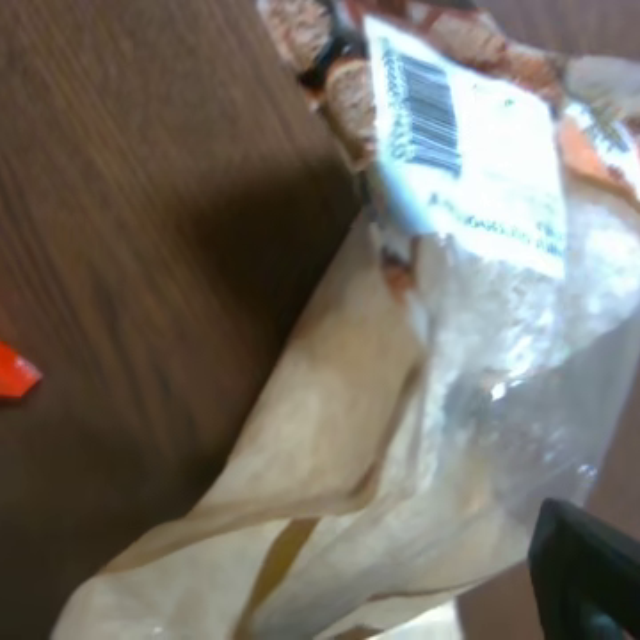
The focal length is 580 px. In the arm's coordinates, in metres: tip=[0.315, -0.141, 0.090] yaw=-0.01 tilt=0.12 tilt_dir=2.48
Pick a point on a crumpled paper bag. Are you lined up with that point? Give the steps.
Crumpled paper bag: at (473, 338)
Where the gripper would land: (269, 318)
Gap right in the image ~ 0.041 m
Gap up in the image ~ 0.026 m, after correcting for the viewing angle (in raw pixels, the point is below the landing spot)
Image right, in the arm's axes = (cos(yaw), sin(yaw)) = (cos(-0.01), sin(-0.01)) = (1.000, -0.010)
Image up, in the arm's axes = (-sin(yaw), cos(yaw)) = (0.010, 1.000)
Move = gap right * image right + gap up * image up = 0.041 * (1.000, -0.010) + 0.026 * (0.010, 1.000) = (0.041, 0.026) m
Goal = tip + move = (0.315, -0.141) + (0.041, 0.026) = (0.356, -0.115) m
Length of the move = sqrt(0.041**2 + 0.026**2) = 0.049 m
Lined up (within 0.02 m)? 0.049 >= 0.02, so no
